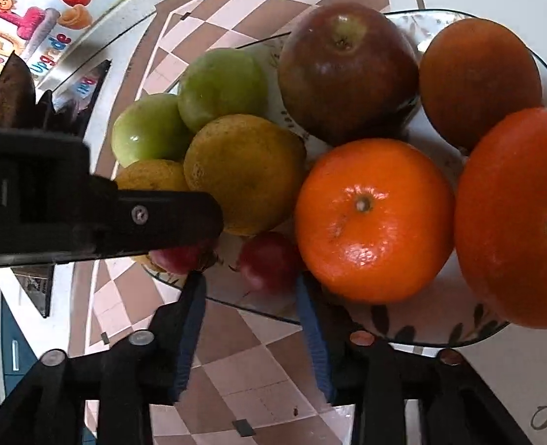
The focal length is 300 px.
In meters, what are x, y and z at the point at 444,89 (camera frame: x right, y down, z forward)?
(0.060, -0.044, 0.086)

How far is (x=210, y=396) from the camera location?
6.84 inches

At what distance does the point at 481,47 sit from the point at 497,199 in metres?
0.06

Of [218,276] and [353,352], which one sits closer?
[353,352]

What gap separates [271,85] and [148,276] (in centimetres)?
16.8

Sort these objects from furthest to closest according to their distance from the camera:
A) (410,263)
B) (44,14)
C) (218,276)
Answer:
(44,14) > (218,276) > (410,263)

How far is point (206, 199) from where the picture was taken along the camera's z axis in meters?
0.10

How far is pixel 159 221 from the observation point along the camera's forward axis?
0.286 ft

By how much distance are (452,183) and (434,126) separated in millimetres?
33

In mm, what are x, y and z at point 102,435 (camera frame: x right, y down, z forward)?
(-32, 43, 41)

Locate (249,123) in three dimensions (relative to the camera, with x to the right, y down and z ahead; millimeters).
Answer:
(-10, -42, 125)

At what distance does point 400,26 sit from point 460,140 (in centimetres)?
8.2

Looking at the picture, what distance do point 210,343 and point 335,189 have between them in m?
0.14

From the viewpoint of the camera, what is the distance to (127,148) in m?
0.17

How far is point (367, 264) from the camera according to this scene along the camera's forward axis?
0.09m

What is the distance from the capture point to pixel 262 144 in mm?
121

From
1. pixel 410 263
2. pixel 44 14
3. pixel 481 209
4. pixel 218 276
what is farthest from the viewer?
pixel 44 14

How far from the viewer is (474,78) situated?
0.244ft

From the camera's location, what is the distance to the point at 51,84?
54.4 cm

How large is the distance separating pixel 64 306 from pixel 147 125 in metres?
0.28

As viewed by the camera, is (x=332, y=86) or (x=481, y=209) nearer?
(x=481, y=209)

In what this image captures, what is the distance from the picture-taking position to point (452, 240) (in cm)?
8.8

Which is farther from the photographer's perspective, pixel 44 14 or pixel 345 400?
pixel 44 14
